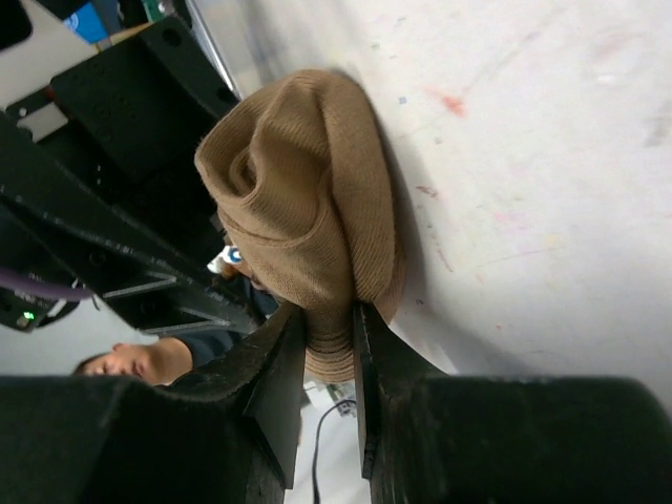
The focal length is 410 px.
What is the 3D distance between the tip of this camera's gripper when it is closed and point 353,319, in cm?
3.6

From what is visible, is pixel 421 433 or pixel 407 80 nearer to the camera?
pixel 421 433

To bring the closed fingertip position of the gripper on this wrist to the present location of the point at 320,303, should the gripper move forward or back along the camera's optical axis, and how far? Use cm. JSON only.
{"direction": "back", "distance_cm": 2.7}

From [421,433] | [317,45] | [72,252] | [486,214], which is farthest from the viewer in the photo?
[72,252]

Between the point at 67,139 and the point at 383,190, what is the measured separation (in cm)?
14.6

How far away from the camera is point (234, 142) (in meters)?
0.117

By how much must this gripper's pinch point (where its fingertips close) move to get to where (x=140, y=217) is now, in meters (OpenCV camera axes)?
(-0.086, -0.033, 0.035)

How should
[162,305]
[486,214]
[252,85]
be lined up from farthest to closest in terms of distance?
1. [252,85]
2. [162,305]
3. [486,214]

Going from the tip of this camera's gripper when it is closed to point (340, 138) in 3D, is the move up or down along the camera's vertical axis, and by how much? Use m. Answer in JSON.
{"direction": "up", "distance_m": 0.047}

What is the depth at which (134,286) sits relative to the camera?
6.37 inches

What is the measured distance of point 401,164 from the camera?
10.3 centimetres

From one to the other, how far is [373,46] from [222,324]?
0.366ft

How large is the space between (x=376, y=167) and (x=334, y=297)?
0.130 feet

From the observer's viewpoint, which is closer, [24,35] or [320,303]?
[320,303]

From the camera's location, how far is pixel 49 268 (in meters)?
0.213

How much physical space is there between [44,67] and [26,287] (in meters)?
0.105

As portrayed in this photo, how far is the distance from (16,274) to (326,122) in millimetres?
186

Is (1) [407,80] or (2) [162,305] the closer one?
(1) [407,80]

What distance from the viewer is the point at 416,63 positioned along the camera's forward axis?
7.7cm

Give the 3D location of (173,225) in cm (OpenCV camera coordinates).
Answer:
(-8.0, -1.2, 19.4)

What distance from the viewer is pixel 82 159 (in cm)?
17.7

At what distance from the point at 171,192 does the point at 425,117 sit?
5.77 inches

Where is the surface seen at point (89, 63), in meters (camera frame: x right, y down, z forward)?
(-0.105, -0.077, 0.168)

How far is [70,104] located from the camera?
16.5 centimetres

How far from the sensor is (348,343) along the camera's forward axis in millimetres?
96

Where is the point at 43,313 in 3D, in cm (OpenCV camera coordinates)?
(-16.4, 3.4, 22.2)

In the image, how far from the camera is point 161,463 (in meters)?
0.031
